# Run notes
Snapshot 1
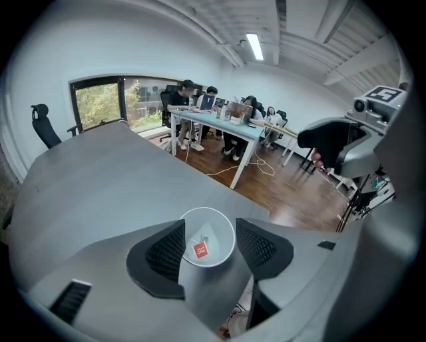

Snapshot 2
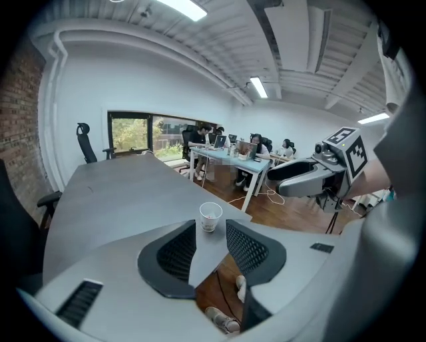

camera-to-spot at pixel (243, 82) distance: 2.77 metres
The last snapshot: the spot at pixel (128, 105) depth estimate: 1.35 metres
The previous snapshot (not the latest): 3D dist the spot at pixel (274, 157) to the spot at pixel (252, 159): 0.85 metres
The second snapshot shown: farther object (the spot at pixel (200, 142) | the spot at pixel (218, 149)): the spot at pixel (200, 142)
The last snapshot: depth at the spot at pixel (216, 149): 1.69 metres
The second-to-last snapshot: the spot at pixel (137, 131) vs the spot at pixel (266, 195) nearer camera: the spot at pixel (266, 195)
